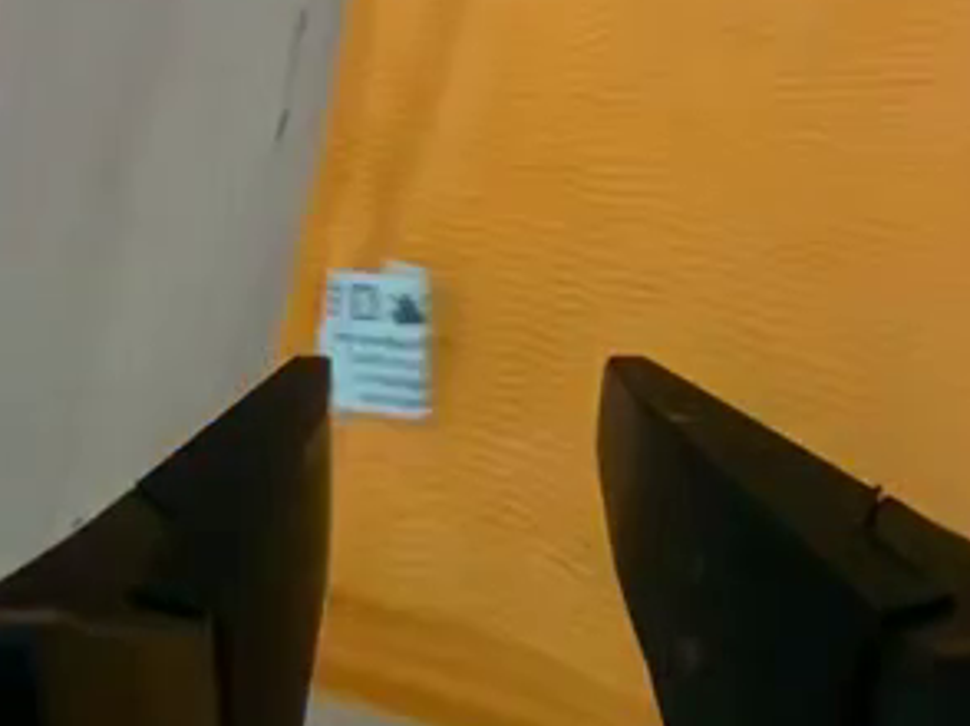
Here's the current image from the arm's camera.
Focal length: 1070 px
Looking at this photo, what's the depth of the small white label at (x=377, y=348)?
16.3 cm.
How wide should I open the fingers to get around the small white label at (x=377, y=348)?
1.8 cm.
